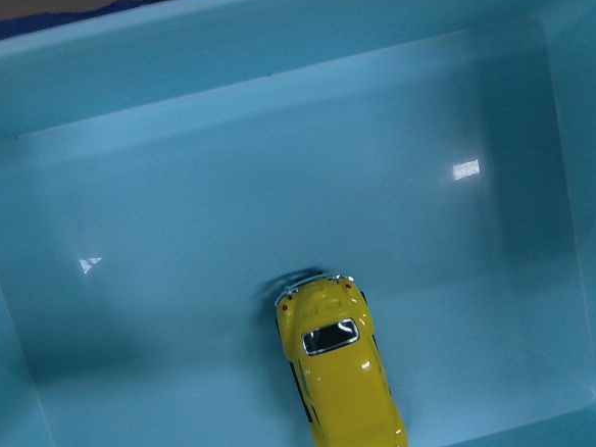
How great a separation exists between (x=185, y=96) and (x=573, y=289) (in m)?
0.234

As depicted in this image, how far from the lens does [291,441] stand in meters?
0.263

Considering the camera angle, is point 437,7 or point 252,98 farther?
point 252,98

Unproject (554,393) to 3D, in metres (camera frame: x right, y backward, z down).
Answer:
(0.147, -0.273, 0.097)

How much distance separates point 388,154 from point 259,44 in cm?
9.3

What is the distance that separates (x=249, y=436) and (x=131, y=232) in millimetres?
129

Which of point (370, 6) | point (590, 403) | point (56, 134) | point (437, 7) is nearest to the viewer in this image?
point (370, 6)

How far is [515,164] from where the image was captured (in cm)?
25.2

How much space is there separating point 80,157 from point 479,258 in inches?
8.48

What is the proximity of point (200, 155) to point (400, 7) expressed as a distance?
4.56 inches

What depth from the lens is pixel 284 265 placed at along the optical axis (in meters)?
0.249

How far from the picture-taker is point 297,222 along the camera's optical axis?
24.7cm

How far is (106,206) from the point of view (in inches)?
9.37

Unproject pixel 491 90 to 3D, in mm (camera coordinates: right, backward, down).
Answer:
(100, -245, -69)

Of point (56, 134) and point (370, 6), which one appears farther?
point (56, 134)

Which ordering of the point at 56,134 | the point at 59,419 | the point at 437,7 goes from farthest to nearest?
the point at 59,419 → the point at 56,134 → the point at 437,7

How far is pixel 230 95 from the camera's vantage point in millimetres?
234

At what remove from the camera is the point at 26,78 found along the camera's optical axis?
16.2 cm

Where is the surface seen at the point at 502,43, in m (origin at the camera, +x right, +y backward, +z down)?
(0.105, -0.242, -0.093)

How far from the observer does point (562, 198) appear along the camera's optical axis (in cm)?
25.7

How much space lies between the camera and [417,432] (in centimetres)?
26.9

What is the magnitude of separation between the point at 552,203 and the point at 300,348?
0.157 metres

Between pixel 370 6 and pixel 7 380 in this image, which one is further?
pixel 7 380
